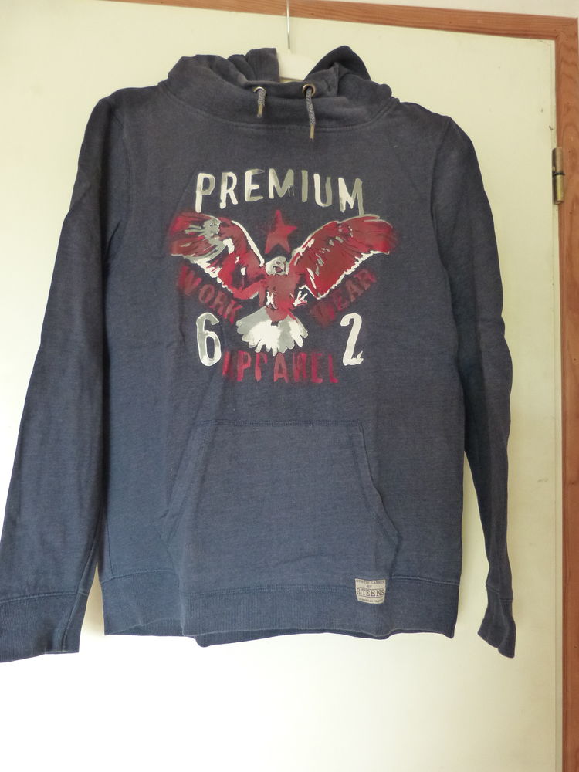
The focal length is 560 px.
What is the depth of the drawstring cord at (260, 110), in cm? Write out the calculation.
Opposite edges: (256, 112), (315, 112)
Real size ≈ 7.6 cm
Apparent size = 315 − 256 = 59 px
Distance = focal length × real size / apparent size = 560 × 7.6 / 59 = 72.1 cm
